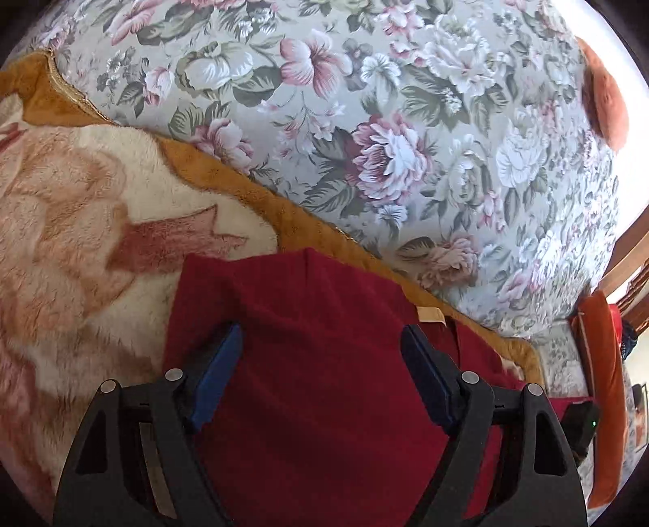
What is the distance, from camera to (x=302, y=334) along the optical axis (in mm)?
130

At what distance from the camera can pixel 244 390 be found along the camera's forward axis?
102 mm

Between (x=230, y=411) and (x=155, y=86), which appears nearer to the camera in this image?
(x=230, y=411)

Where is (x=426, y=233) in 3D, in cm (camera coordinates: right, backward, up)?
(11.2, -25.0, 3.4)

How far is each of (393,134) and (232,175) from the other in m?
0.144

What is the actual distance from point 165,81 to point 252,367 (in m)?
0.234

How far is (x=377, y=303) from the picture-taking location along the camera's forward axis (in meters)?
0.181

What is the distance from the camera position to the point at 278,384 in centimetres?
11.0

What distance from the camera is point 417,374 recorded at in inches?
3.64

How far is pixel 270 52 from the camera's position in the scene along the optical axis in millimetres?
148

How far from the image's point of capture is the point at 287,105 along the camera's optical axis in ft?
0.567

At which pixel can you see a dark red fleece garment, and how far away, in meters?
(309, 292), 0.149 meters

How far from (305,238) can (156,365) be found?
0.488 ft

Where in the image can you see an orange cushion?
(604, 93)

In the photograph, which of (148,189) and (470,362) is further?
(470,362)

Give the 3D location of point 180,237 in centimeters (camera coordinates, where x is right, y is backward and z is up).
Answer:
(-8.3, -13.0, 1.6)

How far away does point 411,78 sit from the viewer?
6.85 inches

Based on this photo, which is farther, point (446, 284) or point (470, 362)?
point (446, 284)

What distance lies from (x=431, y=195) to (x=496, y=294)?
21.7cm
